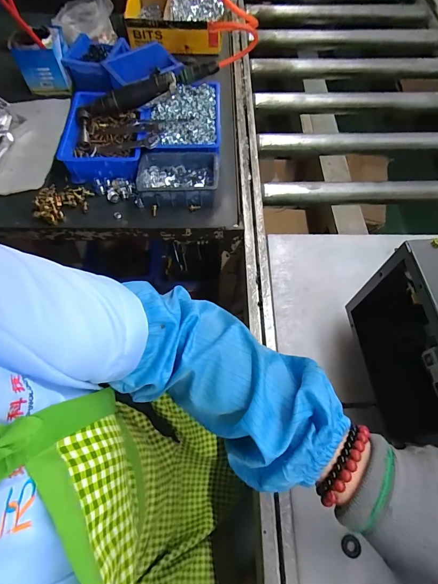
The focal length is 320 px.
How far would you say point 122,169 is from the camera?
598 mm

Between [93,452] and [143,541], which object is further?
[143,541]

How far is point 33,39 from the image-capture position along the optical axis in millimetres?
652

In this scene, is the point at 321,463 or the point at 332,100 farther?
the point at 332,100

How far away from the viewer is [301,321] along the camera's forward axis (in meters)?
0.52

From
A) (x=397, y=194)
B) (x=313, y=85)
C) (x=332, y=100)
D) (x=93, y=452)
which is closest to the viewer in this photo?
(x=93, y=452)

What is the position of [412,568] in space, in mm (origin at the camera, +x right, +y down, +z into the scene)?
(130, 185, 228)

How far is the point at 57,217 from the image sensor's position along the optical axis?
580 mm

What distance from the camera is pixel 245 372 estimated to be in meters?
0.28

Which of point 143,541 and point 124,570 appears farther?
point 143,541

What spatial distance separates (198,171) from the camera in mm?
618

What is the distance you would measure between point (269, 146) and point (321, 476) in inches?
26.85

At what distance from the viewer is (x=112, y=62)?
2.256ft

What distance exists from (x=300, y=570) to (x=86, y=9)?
1251 mm

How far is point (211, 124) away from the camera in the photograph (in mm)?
607

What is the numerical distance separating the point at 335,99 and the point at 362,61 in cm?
21.7

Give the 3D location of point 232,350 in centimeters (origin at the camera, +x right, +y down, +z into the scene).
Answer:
(1.3, 5.0, 29.0)

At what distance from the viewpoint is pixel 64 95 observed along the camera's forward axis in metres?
0.72

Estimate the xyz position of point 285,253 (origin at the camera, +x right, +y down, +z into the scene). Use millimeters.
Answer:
(120, -72, 572)

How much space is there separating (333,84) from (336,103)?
0.19 m

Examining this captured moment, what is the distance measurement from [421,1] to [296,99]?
0.71m

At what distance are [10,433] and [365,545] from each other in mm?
430

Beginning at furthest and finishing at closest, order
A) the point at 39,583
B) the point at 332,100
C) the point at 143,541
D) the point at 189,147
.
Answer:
the point at 332,100 → the point at 189,147 → the point at 143,541 → the point at 39,583
